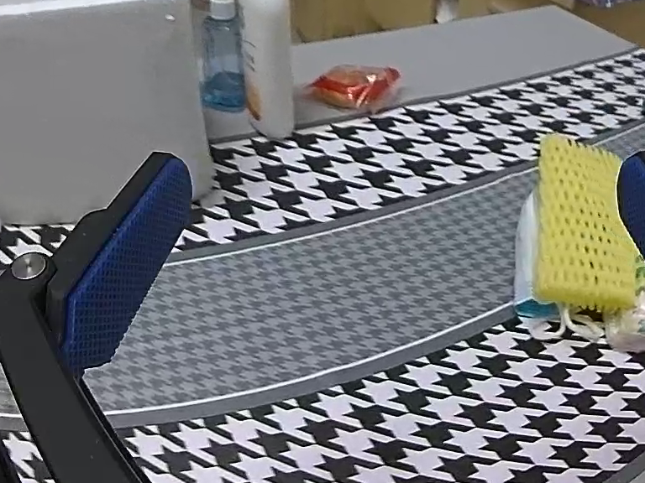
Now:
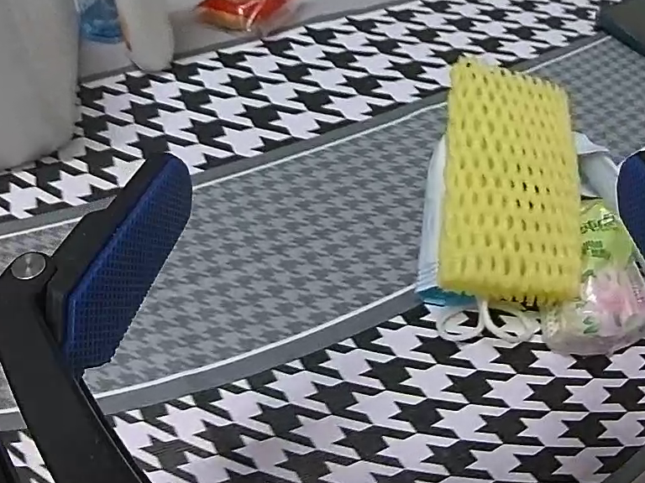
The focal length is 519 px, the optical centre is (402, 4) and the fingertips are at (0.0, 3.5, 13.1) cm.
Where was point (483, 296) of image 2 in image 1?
[565, 305]
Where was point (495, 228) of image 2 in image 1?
[576, 253]
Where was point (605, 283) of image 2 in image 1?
out of view
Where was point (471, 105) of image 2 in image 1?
[557, 168]
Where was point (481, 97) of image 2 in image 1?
[563, 162]
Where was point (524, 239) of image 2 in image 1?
[597, 261]
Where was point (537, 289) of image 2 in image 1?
[606, 297]
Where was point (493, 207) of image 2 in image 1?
[575, 238]
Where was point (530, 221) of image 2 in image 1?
[600, 250]
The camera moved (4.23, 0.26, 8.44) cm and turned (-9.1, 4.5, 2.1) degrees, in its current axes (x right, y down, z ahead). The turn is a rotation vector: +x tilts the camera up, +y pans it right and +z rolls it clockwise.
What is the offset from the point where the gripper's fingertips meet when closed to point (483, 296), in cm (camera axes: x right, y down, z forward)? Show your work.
Match in image 1: (565, 305)
Lens distortion: too large to triangulate
Estimated depth ≈ 18.8 cm
Right of the camera ≈ 3.3 cm
Down from the camera ≈ 12.0 cm
Offset = (right, down, depth) − fingertips = (3.3, 12.0, 18.8) − (0.0, 3.5, 13.1) = (3.3, 8.5, 5.7) cm
Would the fingertips close on that exact spot? no
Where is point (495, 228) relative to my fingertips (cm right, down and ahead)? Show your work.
Match in image 1: (576, 253)
Lens distortion: too large to triangulate
Estimated depth ≈ 19.0 cm
Right of the camera ≈ 3.7 cm
Down from the camera ≈ 8.9 cm
Offset = (right, down, depth) − fingertips = (3.7, 8.9, 19.0) − (0.0, 3.5, 13.1) = (3.7, 5.4, 5.9) cm
Would the fingertips close on that exact spot? no
